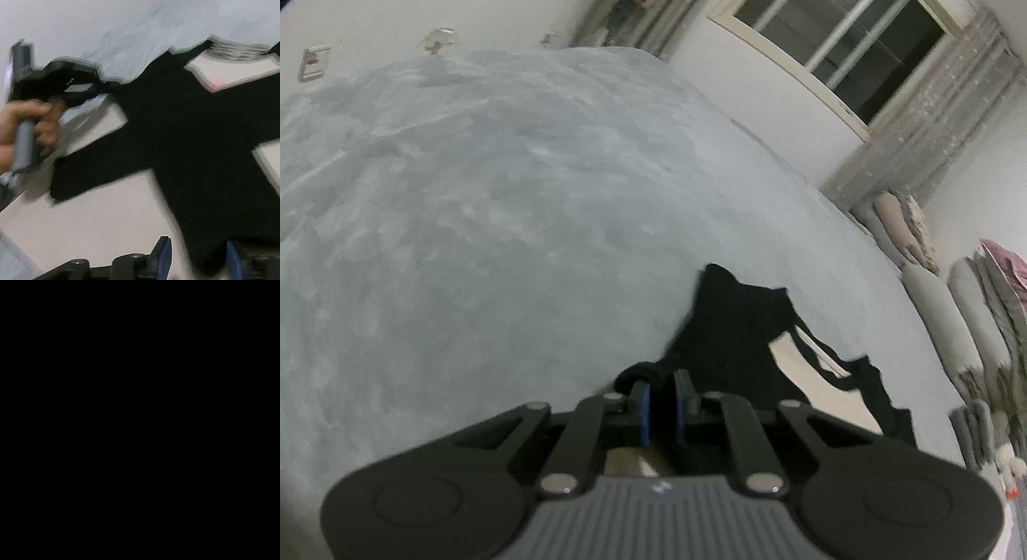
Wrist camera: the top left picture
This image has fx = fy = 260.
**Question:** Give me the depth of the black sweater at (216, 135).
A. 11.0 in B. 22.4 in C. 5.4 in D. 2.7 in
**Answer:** A

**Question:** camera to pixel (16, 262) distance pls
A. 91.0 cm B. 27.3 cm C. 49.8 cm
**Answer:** B

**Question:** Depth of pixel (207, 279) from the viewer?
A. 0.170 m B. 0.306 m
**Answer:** A

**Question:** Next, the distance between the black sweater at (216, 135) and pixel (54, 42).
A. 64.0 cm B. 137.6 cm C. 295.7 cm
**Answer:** B

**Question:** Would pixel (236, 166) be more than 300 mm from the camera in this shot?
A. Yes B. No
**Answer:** B

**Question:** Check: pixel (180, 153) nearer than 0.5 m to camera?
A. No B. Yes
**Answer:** B

